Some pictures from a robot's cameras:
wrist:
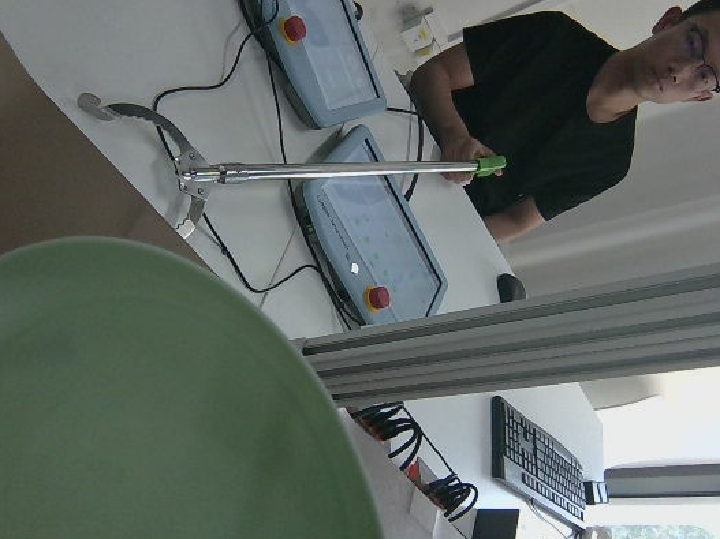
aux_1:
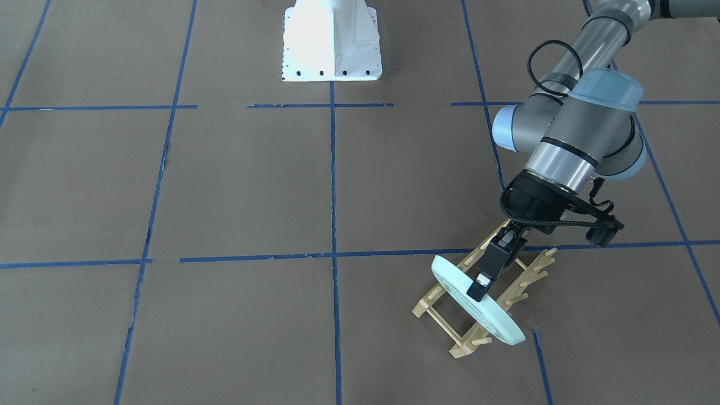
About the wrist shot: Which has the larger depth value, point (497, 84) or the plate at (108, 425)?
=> point (497, 84)
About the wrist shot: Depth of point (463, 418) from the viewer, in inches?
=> approximately 40.0 inches
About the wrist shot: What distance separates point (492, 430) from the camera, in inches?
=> approximately 43.4 inches
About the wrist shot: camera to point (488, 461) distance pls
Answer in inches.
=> approximately 41.8 inches
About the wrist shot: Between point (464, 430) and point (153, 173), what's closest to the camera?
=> point (153, 173)
